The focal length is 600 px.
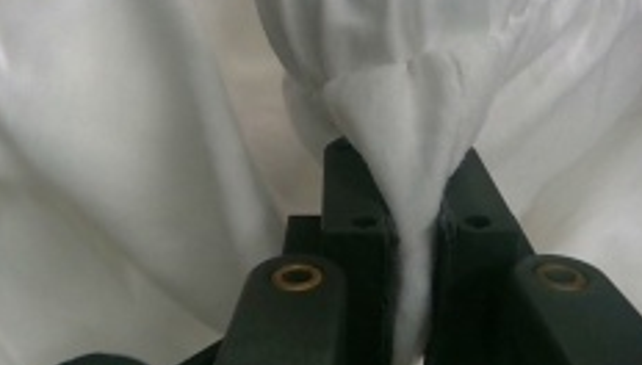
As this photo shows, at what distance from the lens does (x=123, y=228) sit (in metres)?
0.170

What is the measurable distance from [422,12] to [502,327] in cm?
4.9

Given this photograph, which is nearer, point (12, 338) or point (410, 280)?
point (410, 280)

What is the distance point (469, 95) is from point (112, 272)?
0.116m

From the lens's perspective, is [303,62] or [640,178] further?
[640,178]

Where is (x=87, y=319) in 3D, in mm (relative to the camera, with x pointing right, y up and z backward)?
(-62, -36, -162)

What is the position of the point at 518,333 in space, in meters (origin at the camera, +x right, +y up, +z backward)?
(0.023, -0.018, -0.070)

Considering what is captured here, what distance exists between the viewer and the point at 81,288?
165mm

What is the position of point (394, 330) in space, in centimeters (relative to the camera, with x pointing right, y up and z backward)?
(1.0, -2.1, -8.6)

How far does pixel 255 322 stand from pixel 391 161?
0.035 meters

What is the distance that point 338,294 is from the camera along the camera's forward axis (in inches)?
2.75

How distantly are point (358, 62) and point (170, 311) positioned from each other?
0.325ft

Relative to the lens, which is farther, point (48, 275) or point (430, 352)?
point (48, 275)

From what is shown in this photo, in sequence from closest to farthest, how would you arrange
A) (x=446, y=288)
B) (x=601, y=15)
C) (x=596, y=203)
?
(x=446, y=288), (x=601, y=15), (x=596, y=203)

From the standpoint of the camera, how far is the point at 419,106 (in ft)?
0.303

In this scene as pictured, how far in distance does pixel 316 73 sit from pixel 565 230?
4.35 inches

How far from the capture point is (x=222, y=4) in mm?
212

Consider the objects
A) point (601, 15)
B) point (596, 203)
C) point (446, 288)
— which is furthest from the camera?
point (596, 203)

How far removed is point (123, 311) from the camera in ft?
0.538

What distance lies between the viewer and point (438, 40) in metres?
0.095

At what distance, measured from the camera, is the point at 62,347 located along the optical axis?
0.158 m

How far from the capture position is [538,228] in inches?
6.90
